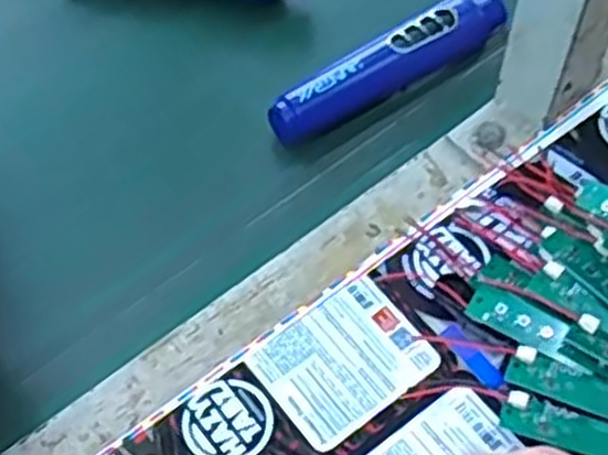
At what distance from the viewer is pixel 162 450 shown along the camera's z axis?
41.0 cm

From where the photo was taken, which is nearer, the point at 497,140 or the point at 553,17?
the point at 553,17

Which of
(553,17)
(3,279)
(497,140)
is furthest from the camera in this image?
(3,279)

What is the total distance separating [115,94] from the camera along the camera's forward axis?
2.000ft

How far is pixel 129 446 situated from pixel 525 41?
0.990ft

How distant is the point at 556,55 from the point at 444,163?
0.285ft

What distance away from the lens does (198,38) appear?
0.606 m

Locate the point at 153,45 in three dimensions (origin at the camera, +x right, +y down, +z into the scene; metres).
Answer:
(-0.102, -0.123, 0.610)

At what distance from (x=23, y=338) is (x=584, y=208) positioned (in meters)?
0.355

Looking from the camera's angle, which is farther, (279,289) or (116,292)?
(116,292)

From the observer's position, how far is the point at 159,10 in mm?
605

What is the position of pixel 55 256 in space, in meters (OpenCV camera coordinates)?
(-0.166, 0.020, 0.588)

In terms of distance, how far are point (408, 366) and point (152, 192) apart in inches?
10.09

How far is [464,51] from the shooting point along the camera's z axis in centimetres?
57.0

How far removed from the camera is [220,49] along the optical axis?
23.75 inches

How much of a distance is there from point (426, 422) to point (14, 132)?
0.345 m

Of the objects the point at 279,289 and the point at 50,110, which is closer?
the point at 279,289

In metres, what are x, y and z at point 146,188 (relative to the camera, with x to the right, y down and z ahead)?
(-0.109, -0.026, 0.609)

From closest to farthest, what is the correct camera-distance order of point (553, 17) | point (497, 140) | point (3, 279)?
point (553, 17) < point (497, 140) < point (3, 279)

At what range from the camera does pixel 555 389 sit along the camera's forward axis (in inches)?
16.11

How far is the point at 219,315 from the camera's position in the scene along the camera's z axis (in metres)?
0.462

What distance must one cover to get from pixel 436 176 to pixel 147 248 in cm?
21.4

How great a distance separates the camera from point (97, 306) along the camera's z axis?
59.0 cm
